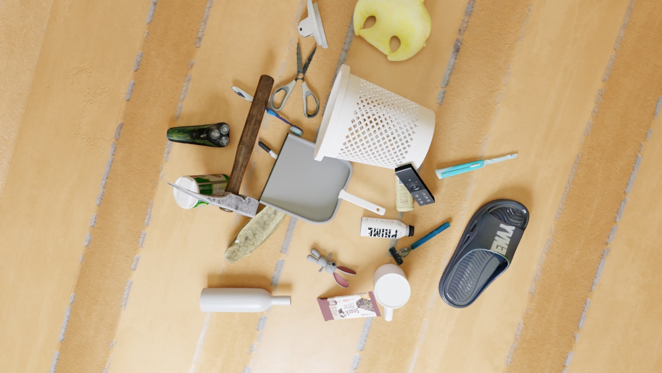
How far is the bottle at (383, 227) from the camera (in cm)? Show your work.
Edge pixels: (360, 226), (414, 231)
Real span across the view ~ 11.7 cm
Apparent span = sqrt((414 - 360)**2 + (231 - 226)**2) = 54 px
Focal length ~ 470 px
Distance from the camera = focal length * real span / apparent span = 470 * 11.7 / 54 = 101.8 cm
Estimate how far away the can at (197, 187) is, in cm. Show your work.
Edge pixels: (172, 190), (225, 187)
Real span across the view ~ 11.2 cm
Apparent span = sqrt((225 - 172)**2 + (190 - 187)**2) = 53 px
Distance from the camera = focal length * real span / apparent span = 470 * 11.2 / 53 = 99.3 cm
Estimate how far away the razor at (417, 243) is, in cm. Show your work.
Edge pixels: (396, 263), (448, 221)
Real span across the view ~ 14.6 cm
Apparent span = sqrt((448 - 396)**2 + (263 - 221)**2) = 67 px
Distance from the camera = focal length * real span / apparent span = 470 * 14.6 / 67 = 102.4 cm
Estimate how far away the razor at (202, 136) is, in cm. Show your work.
Edge pixels: (166, 134), (229, 134)
Real span across the view ~ 13.6 cm
Apparent span = 229 - 166 = 63 px
Distance from the camera = focal length * real span / apparent span = 470 * 13.6 / 63 = 101.5 cm
